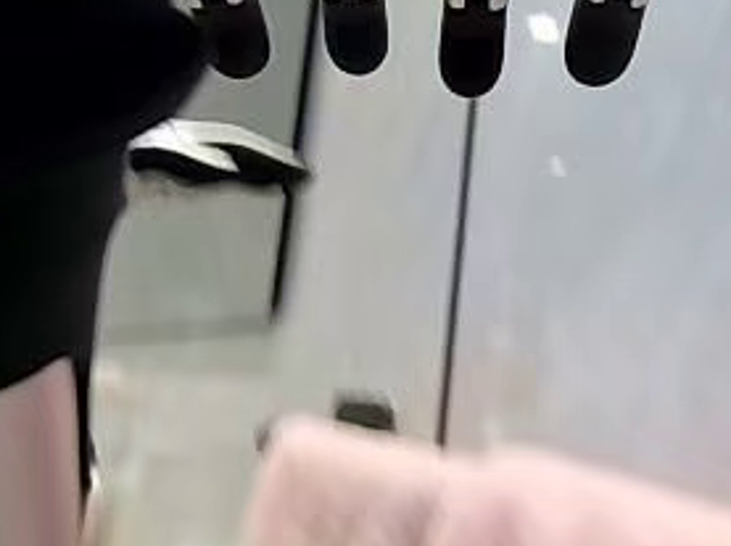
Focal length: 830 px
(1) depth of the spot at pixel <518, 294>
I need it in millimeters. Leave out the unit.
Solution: 398
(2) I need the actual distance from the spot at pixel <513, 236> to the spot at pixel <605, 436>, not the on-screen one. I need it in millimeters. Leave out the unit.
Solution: 120
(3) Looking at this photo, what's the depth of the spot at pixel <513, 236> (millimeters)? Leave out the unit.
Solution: 414
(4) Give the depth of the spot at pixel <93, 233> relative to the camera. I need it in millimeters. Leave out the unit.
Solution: 73
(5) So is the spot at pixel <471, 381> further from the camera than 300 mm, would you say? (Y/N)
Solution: Y
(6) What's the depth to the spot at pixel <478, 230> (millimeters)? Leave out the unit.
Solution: 439
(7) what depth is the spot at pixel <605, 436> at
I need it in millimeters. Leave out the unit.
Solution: 331
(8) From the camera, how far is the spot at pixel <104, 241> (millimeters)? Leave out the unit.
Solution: 77
